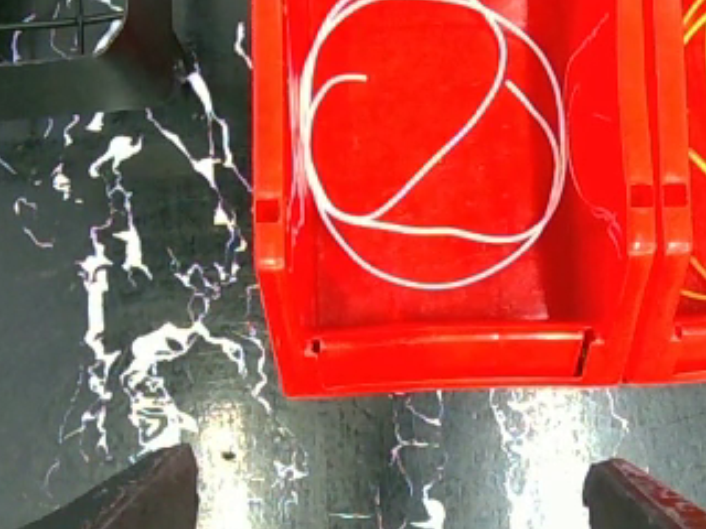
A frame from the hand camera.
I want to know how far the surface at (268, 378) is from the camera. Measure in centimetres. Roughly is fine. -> I'd estimate 33 centimetres.
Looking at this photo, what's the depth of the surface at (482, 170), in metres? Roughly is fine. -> Approximately 0.34 metres.
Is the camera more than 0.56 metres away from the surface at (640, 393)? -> Nope.
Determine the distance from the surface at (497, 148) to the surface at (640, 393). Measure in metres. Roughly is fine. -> The distance is about 0.11 metres.
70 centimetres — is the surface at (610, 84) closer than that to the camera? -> Yep.
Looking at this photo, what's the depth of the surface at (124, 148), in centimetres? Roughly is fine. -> It's 35 centimetres away.
